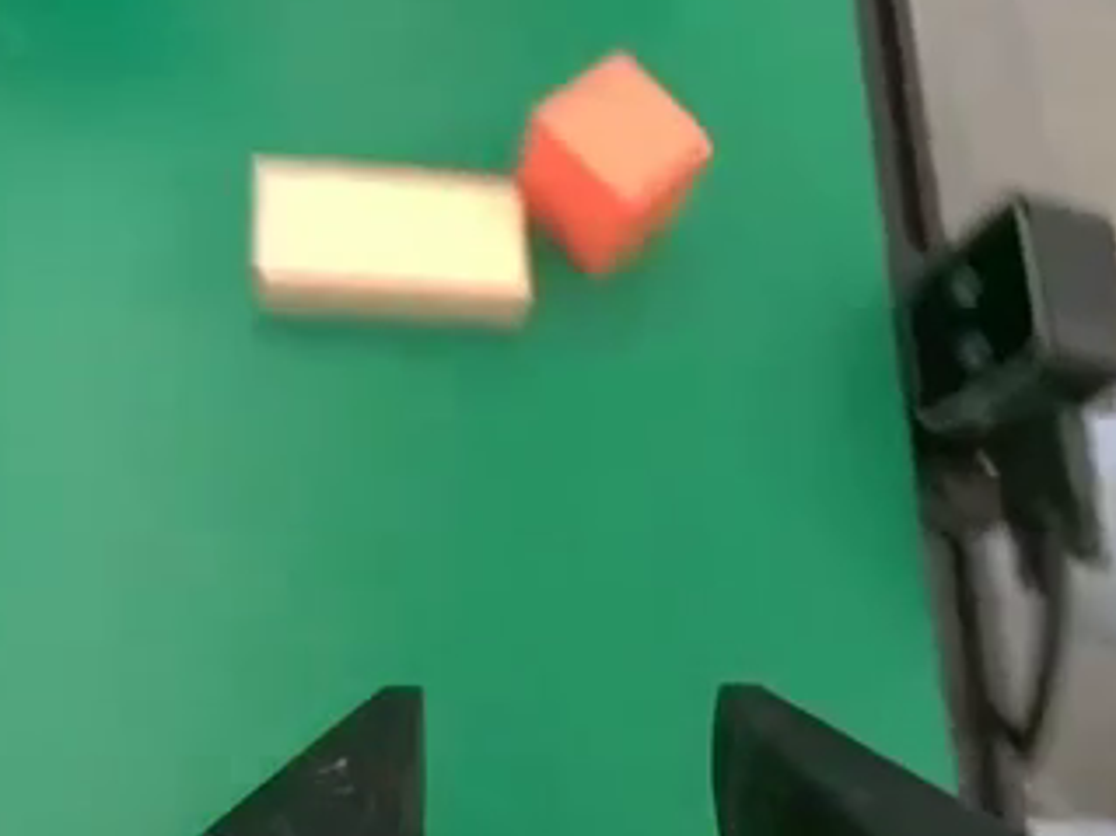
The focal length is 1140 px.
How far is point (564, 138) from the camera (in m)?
0.250
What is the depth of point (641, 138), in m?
0.254
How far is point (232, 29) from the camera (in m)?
0.280
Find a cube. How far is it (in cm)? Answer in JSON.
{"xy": [613, 159], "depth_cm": 25.0}
